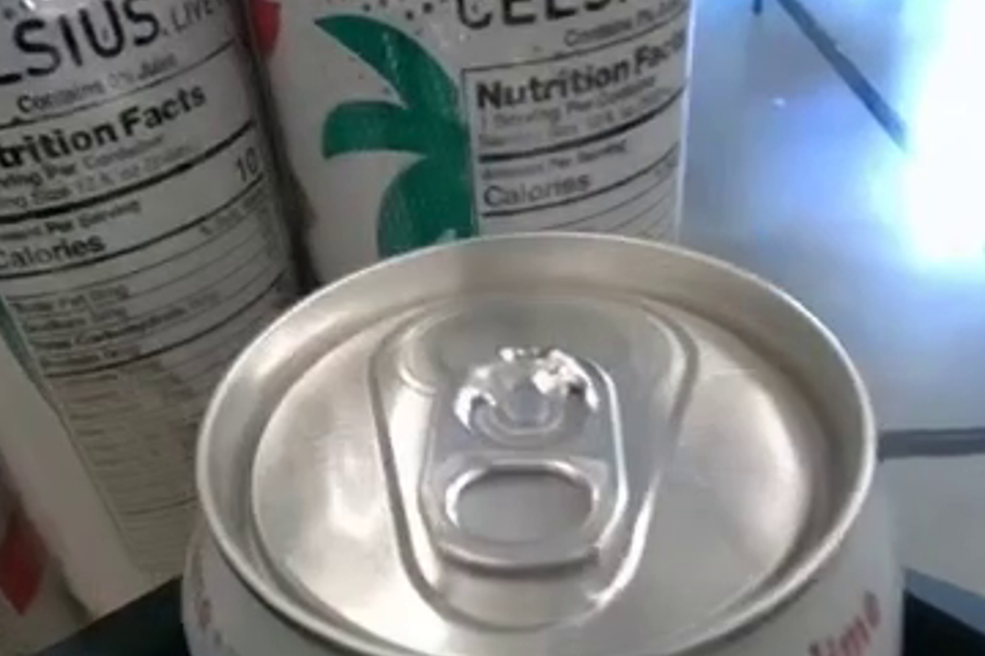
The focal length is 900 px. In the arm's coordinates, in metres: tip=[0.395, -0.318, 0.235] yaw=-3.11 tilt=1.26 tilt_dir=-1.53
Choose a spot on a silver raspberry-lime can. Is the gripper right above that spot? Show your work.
Silver raspberry-lime can: pixel (532, 487)
Going straight down, the gripper lands at: (570, 609)
Offset right in the picture: about -0.006 m
Offset up in the picture: about -0.018 m (measured parallel to the ground, though from here the point appears above the landing spot)
Picture right, in the arm's axes = (cos(yaw), sin(yaw)) = (cos(-3.11), sin(-3.11)) = (-1.000, -0.032)
Picture up, in the arm's axes = (-sin(yaw), cos(yaw)) = (0.032, -1.000)
Move = offset right * picture right + offset up * picture up = -0.006 * (-1.000, -0.032) + (-0.018) * (0.032, -1.000) = (0.005, 0.018) m
New position = tip + move = (0.395, -0.318) + (0.005, 0.018) = (0.400, -0.300) m
Length of the move = sqrt(0.005^2 + 0.018^2) = 0.019 m
Lined up (within 0.02 m)? 0.019 < 0.02, so yes
